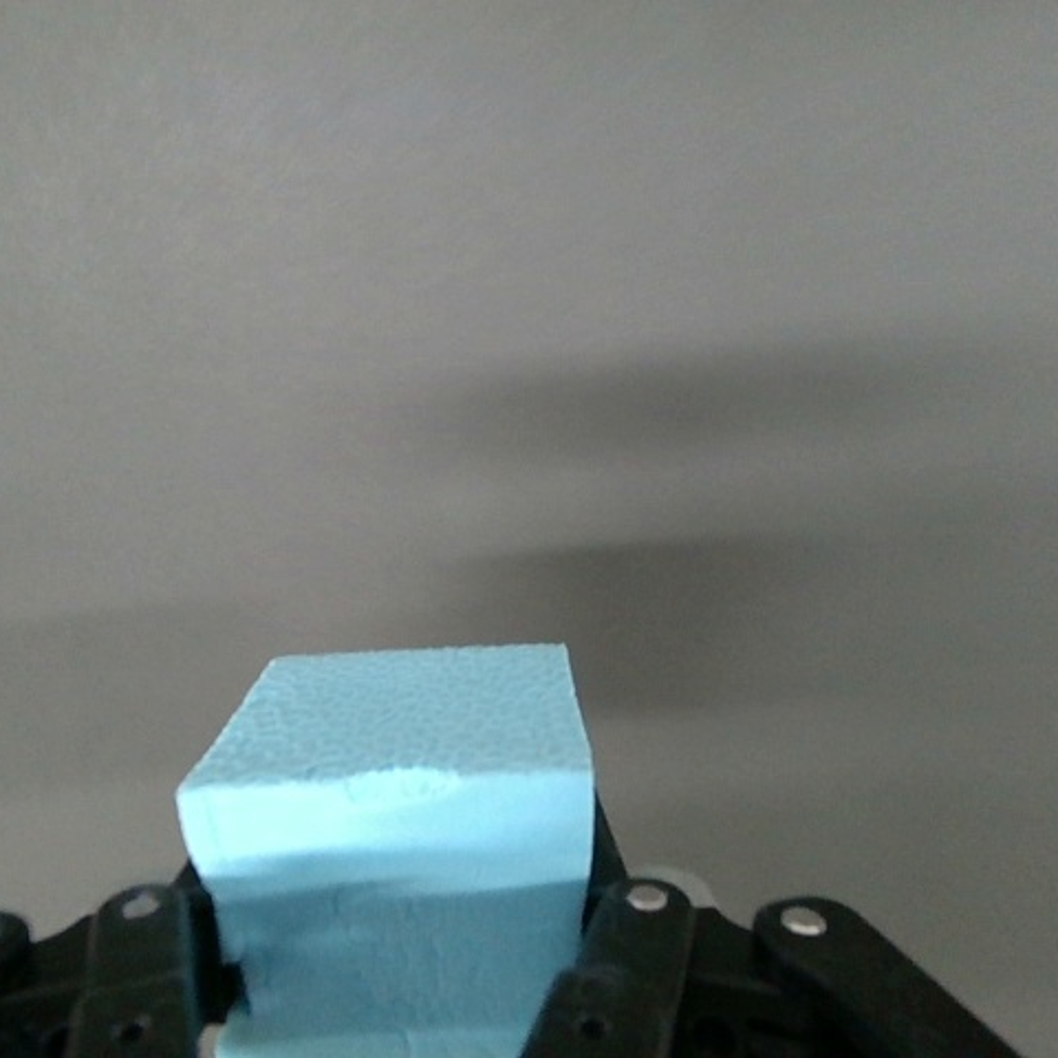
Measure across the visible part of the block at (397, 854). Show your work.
Physical size ≈ 5.7 cm
Endpoints: (195, 864), (590, 845)
Apparent size = √((590 - 195)² + (864 - 845)²) = 395 px
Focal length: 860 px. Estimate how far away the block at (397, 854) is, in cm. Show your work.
Distance from the camera = focal length · physical size / apparent size = 860 · 5.7 / 395 = 12.4 cm
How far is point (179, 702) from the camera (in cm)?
32.7
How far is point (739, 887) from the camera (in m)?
0.35
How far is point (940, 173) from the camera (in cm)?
26.3
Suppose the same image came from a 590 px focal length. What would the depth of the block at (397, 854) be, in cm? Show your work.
Distance from the camera = focal length · physical size / apparent size = 590 · 5.7 / 395 = 8.5 cm
